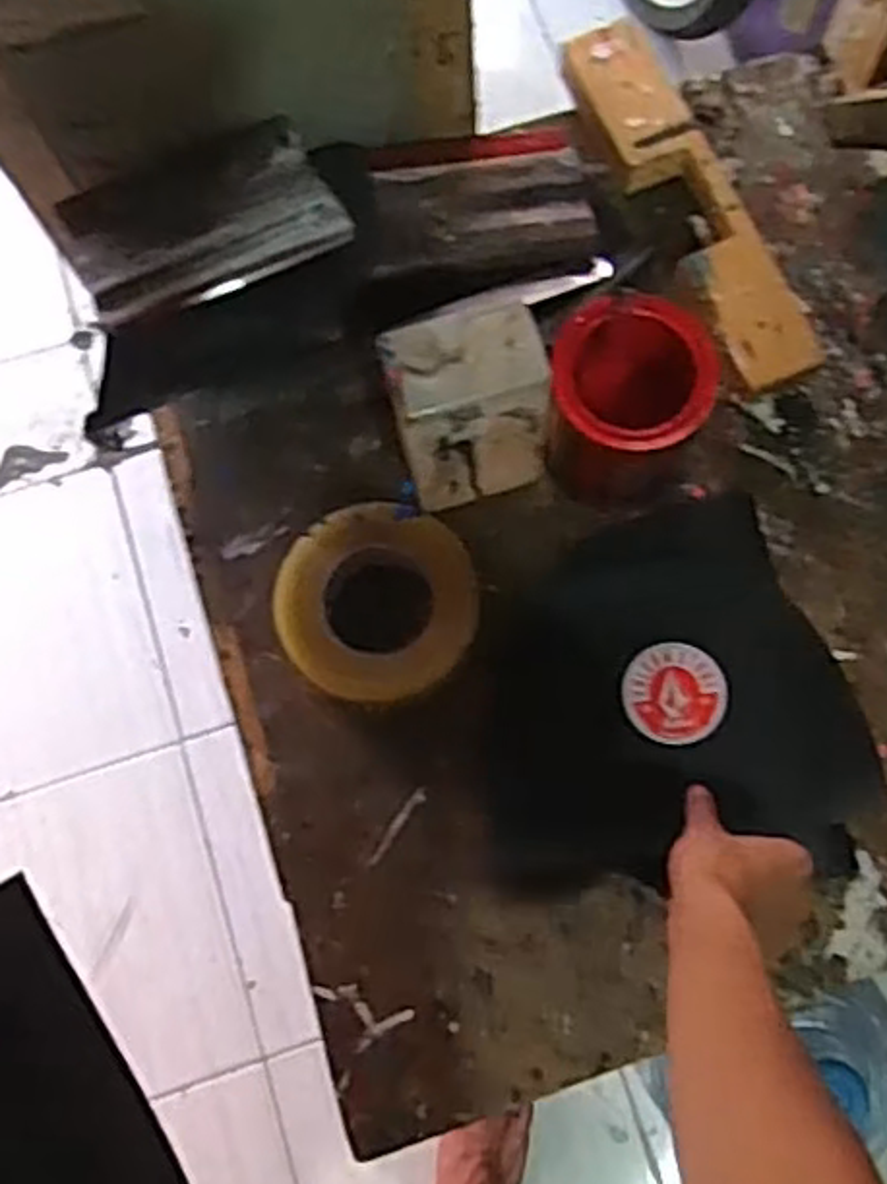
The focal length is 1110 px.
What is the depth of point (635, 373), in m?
0.750
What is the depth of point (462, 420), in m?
0.723
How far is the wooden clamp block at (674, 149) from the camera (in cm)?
88.3
